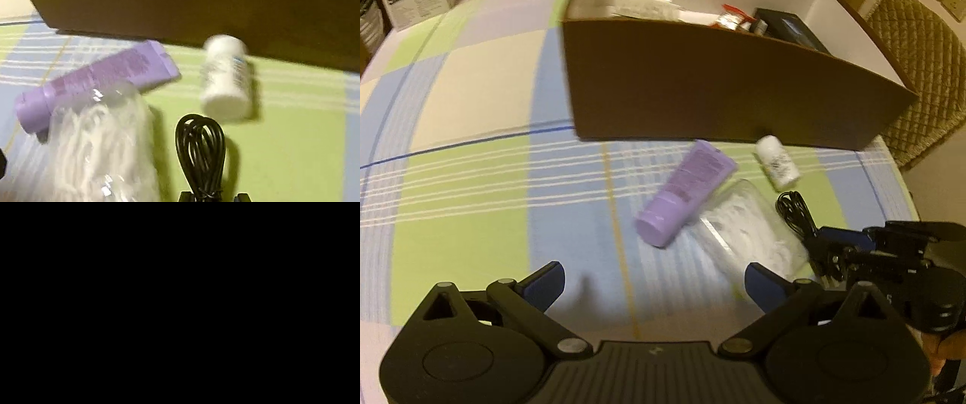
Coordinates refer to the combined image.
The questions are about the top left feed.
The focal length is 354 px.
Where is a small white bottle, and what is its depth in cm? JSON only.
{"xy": [226, 79], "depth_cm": 19.0}
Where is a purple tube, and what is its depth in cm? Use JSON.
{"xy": [102, 82], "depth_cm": 21.7}
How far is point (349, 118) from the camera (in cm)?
19.0
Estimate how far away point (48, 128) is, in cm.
22.7
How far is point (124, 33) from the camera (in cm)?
25.5
